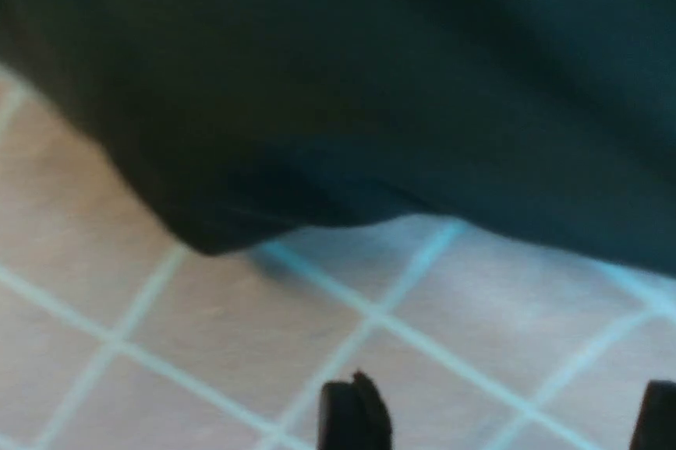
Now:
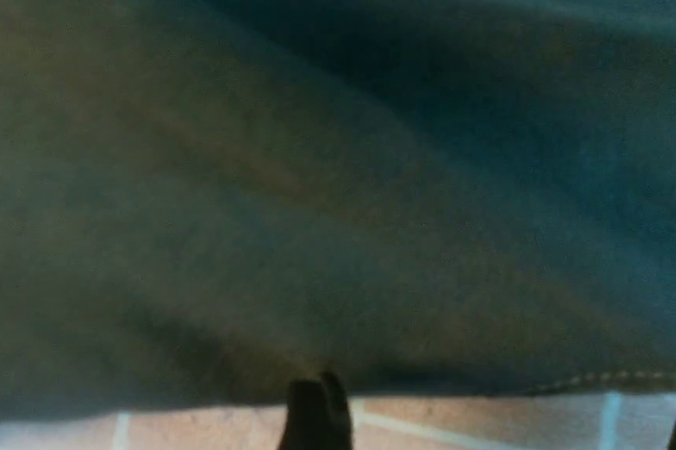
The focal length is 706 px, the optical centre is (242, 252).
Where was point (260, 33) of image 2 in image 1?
out of view
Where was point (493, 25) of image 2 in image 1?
out of view
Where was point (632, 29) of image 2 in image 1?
out of view
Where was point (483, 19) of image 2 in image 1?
out of view
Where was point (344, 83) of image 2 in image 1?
out of view
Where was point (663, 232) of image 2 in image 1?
out of view
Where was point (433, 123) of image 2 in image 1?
out of view
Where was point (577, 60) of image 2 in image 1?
out of view
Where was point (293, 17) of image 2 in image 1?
out of view
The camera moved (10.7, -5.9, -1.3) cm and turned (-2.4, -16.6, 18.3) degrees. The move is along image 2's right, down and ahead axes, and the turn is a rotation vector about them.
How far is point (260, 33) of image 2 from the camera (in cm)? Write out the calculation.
Match in image 1: out of view, so can't triangulate
Depth by eye ≈ 11.9 cm
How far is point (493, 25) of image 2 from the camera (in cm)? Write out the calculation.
Match in image 1: out of view, so can't triangulate
Depth by eye ≈ 11.2 cm
